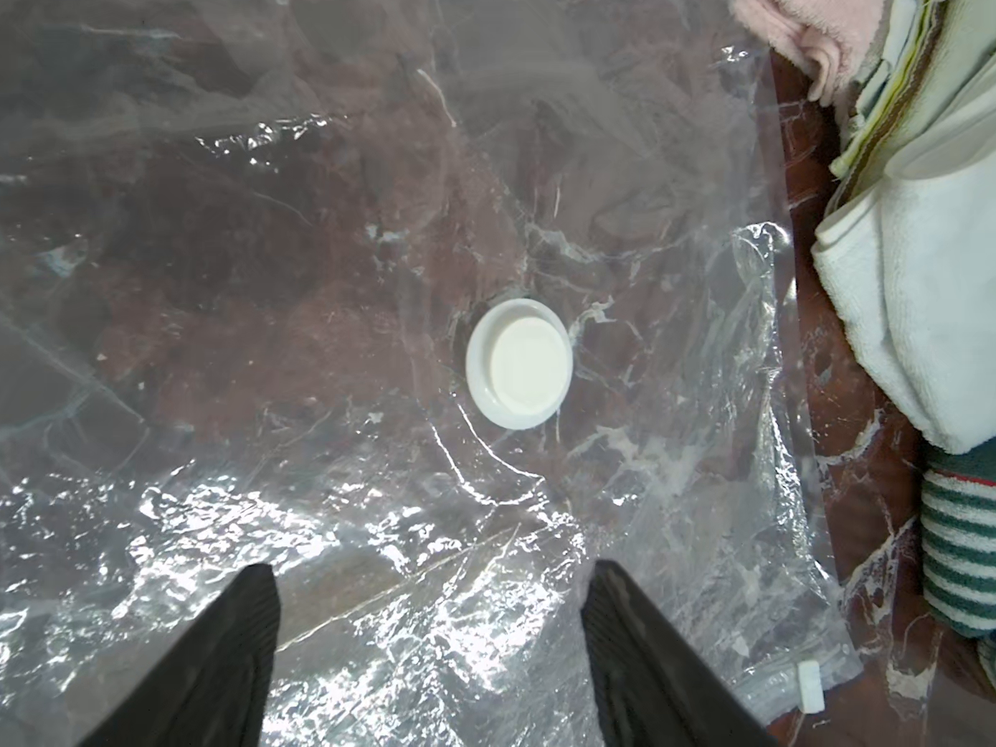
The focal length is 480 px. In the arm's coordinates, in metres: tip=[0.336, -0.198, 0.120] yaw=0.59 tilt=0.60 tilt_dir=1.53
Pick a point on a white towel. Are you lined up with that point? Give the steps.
White towel: at (971, 257)
Where the gripper would land, going straight down: (332, 446)
Offset right in the image ≈ 0.367 m
Offset up in the image ≈ 0.081 m
Image right, in the arm's axes = (cos(yaw), sin(yaw)) = (cos(0.59), sin(0.59)) = (0.831, 0.556)
Image up, in the arm's axes = (-sin(yaw), cos(yaw)) = (-0.556, 0.831)
Move = offset right * image right + offset up * image up = 0.367 * (0.831, 0.556) + 0.081 * (-0.556, 0.831) = (0.260, 0.271) m
Goal = tip + move = (0.336, -0.198) + (0.260, 0.271) = (0.596, 0.073) m
Distance to move = sqrt(0.260^2 + 0.271^2) = 0.376 m
Lined up (within 0.02 m)? 0.376 >= 0.02, so no
